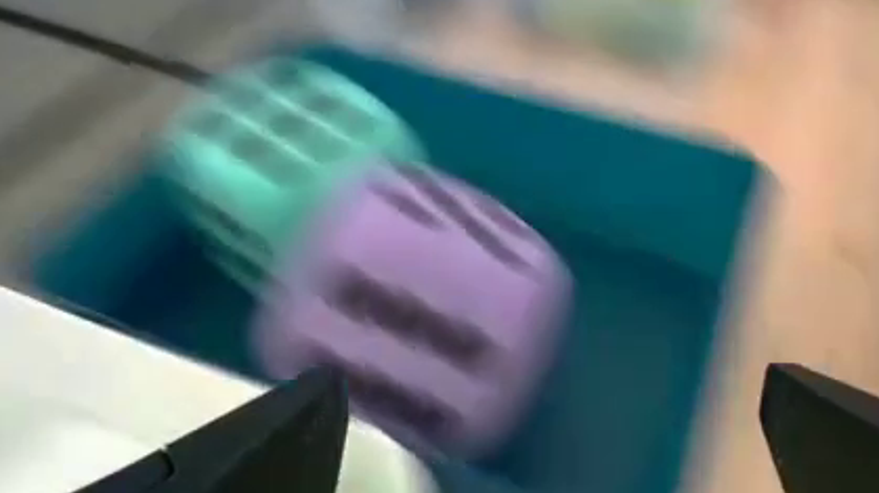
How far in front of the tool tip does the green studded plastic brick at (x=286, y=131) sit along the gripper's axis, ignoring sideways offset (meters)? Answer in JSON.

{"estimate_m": 0.177}

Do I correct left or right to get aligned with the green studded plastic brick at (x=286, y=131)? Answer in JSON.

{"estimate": "left"}

